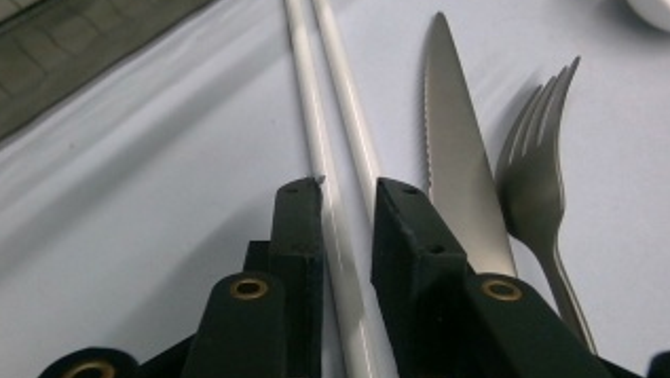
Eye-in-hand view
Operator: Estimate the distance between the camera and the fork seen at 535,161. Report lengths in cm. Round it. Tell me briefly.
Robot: Looks like 13 cm.
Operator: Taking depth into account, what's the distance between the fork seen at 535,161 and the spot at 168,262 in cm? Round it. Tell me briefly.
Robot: Estimated: 10 cm.
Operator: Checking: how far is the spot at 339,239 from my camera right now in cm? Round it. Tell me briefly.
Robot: I'd say 11 cm.
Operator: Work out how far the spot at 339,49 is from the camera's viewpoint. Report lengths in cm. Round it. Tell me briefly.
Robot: 15 cm from the camera.
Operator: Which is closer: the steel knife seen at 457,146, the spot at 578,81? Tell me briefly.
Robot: The steel knife seen at 457,146 is closest.
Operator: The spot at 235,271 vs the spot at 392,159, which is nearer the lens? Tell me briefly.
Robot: Looks like the spot at 235,271.
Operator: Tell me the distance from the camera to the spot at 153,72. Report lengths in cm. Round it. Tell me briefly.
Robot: 14 cm or so.
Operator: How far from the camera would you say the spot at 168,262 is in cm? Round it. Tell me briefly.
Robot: I'd say 11 cm.
